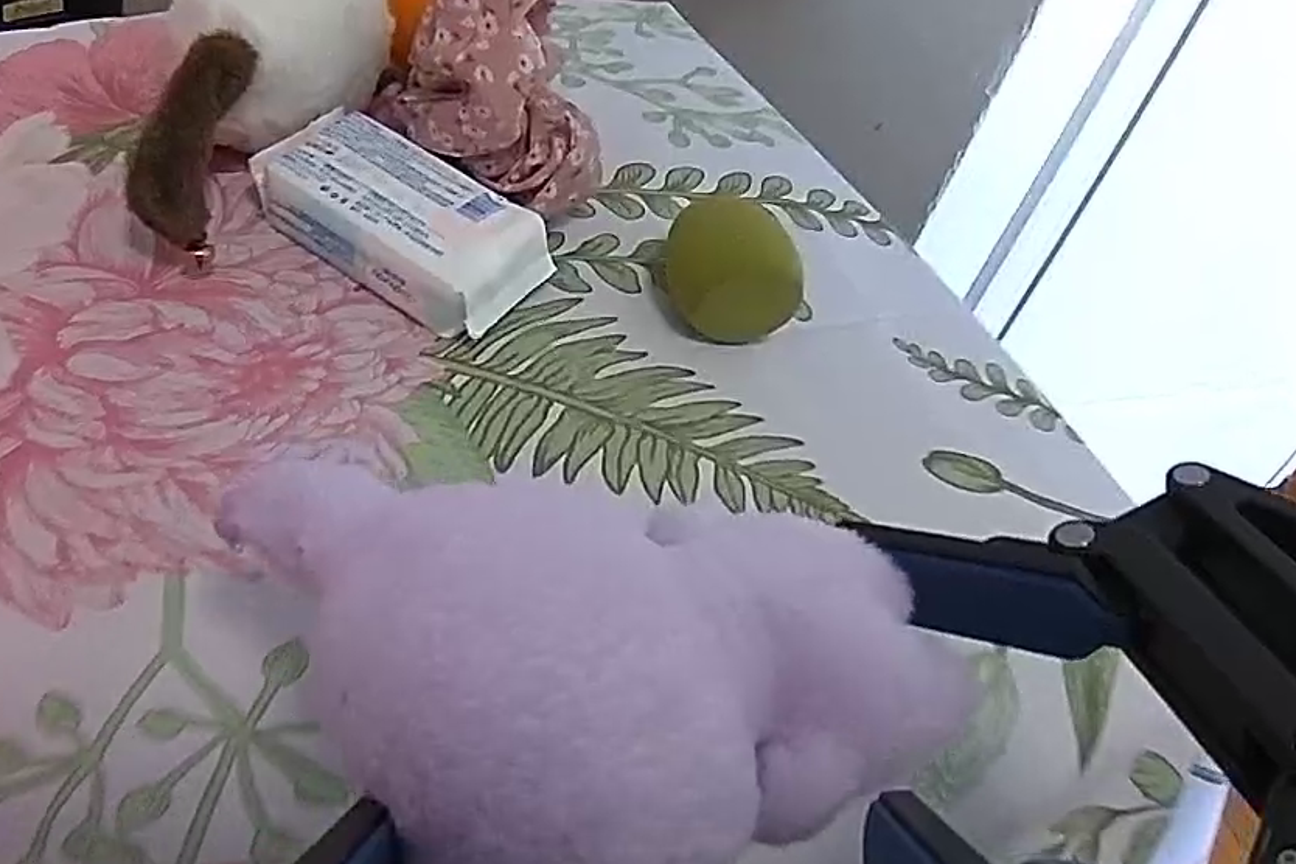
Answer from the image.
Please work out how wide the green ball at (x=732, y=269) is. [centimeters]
It measures about 4.4 cm.
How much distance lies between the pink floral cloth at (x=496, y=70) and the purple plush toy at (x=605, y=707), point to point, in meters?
Estimated: 0.227 m.
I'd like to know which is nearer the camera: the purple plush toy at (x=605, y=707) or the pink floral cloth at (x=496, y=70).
Should be the purple plush toy.
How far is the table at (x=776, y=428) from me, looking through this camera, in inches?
Maybe 13.3 in.
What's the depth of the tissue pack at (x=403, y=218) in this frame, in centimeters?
I'd estimate 31.5 cm.
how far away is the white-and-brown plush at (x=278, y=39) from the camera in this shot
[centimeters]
Around 30.9 cm.
